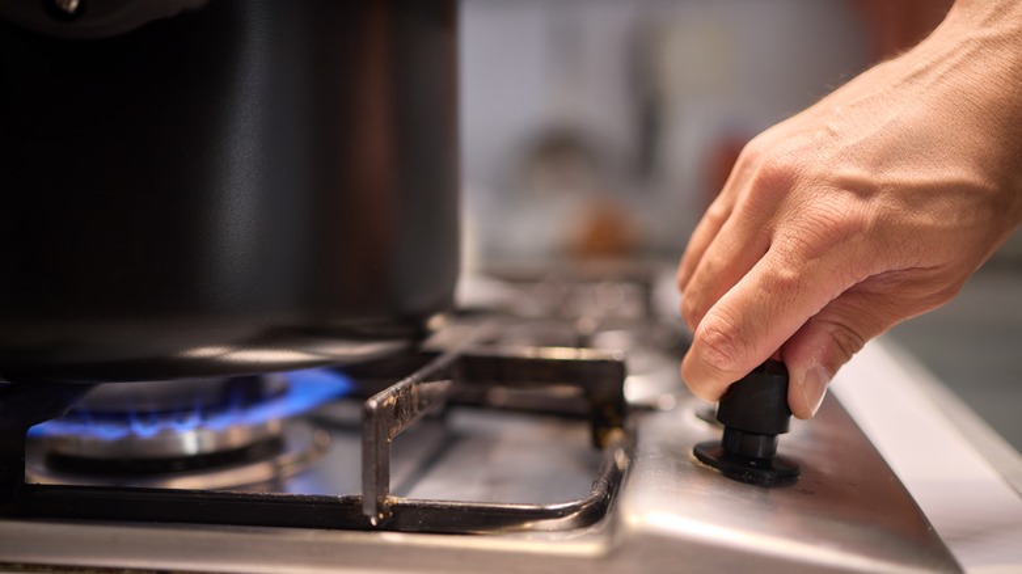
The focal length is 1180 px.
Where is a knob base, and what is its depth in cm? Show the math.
Pixel: (747, 465)
Endpoints: (692, 452), (797, 477)
Apparent span = sqrt((797 - 692)^2 + (477 - 452)^2) = 108 px
Actual span: about 3.8 cm
Distance from the camera = focal length * actual span / apparent span = 1180 * 3.8 / 108 = 41.5 cm
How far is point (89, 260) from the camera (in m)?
0.392
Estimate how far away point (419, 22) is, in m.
0.455
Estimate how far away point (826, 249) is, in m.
0.390
